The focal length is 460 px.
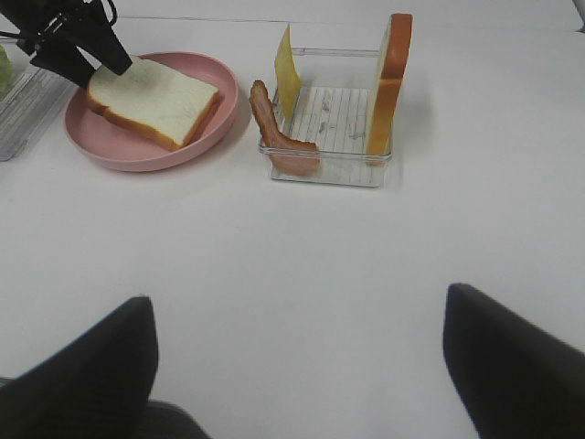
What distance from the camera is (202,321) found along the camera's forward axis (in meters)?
0.39

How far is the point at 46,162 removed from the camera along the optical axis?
529 millimetres

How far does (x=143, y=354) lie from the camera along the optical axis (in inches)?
4.29

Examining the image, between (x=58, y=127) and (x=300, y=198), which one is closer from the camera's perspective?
(x=300, y=198)

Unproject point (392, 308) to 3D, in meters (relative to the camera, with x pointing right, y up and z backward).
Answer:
(0.084, -0.090, -0.386)

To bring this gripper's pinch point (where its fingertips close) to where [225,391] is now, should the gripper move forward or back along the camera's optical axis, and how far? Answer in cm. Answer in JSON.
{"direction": "forward", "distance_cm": 22.9}

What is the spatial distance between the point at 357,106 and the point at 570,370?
0.51m

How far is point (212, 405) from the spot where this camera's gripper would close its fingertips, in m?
0.26

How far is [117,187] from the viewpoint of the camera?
495 mm

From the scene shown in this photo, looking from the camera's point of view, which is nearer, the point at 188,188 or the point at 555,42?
the point at 188,188

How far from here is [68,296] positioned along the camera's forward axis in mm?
411

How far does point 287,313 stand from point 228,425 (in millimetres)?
97

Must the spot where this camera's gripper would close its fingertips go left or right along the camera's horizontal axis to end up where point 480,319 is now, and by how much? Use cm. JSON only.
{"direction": "right", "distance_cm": 4.0}

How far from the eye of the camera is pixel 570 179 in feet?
1.54

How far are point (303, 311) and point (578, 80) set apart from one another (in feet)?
1.53

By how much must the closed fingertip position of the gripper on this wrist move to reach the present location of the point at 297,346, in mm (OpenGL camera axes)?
(4, -85, -248)

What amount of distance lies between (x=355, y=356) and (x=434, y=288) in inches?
3.69

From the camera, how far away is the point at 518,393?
0.284 ft

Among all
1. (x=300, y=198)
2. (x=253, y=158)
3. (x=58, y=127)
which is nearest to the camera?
(x=300, y=198)

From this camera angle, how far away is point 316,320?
38.2 centimetres

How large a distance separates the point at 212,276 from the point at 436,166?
0.859ft

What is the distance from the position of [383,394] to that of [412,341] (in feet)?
0.16

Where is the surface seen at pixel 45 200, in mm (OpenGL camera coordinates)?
(-262, 2, -489)

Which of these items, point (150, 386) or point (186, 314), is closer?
point (150, 386)

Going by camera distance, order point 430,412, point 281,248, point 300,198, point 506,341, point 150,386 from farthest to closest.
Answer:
point 300,198, point 281,248, point 430,412, point 150,386, point 506,341

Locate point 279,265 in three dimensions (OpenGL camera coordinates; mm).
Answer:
(-12, -58, -420)

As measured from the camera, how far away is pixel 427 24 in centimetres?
68.0
